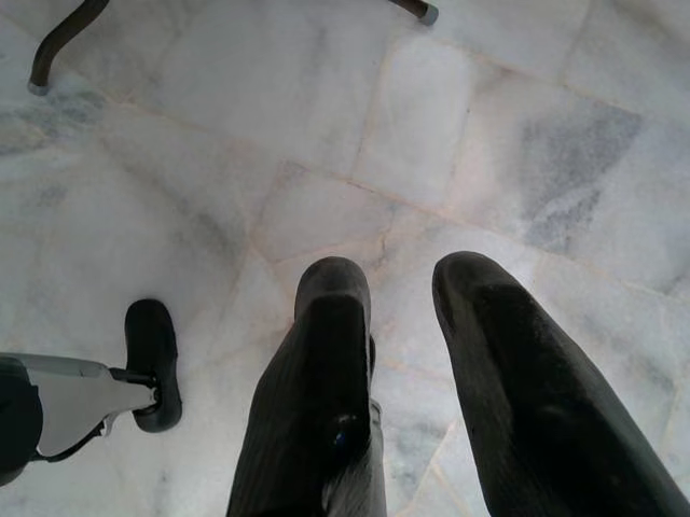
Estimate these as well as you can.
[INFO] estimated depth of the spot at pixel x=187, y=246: 667 mm
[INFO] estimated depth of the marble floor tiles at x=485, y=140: 667 mm
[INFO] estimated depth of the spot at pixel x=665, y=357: 653 mm
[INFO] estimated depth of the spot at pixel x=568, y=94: 668 mm
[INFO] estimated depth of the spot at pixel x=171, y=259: 666 mm
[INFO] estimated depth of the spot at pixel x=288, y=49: 679 mm
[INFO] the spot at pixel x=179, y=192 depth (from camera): 671 mm
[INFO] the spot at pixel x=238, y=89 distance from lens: 677 mm
